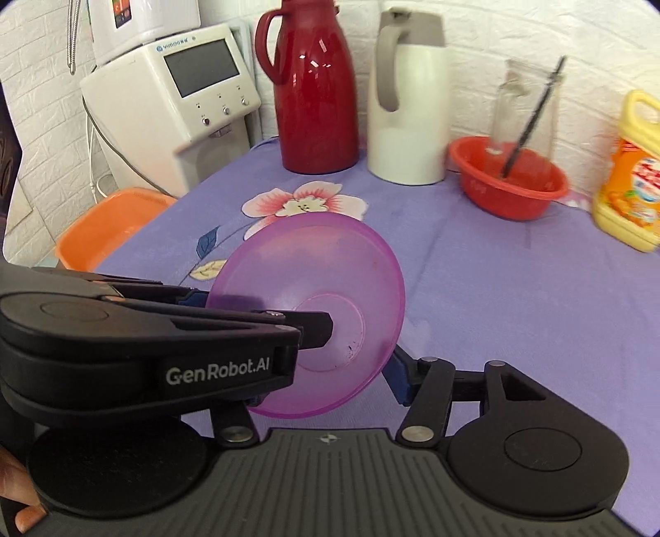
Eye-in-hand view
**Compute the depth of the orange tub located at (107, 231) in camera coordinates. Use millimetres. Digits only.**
653

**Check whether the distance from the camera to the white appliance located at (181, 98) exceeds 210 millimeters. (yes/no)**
Yes

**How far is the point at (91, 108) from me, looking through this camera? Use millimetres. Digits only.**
538

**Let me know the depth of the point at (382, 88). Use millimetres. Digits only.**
317

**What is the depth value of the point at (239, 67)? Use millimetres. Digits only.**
534

